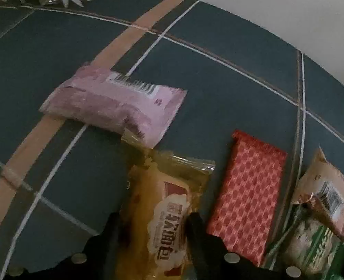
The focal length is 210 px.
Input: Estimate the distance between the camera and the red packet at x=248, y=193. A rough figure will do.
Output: 0.16 meters
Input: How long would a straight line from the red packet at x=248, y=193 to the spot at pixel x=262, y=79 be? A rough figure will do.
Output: 0.15 meters
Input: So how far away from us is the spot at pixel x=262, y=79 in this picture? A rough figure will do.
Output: 0.24 meters
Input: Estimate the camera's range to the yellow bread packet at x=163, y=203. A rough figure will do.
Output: 0.11 meters
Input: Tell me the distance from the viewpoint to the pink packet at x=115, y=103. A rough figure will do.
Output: 0.15 meters
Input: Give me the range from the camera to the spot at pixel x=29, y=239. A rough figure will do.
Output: 0.12 meters
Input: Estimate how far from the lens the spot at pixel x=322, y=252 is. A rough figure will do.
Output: 0.14 meters
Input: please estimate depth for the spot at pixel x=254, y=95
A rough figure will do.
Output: 0.23 meters
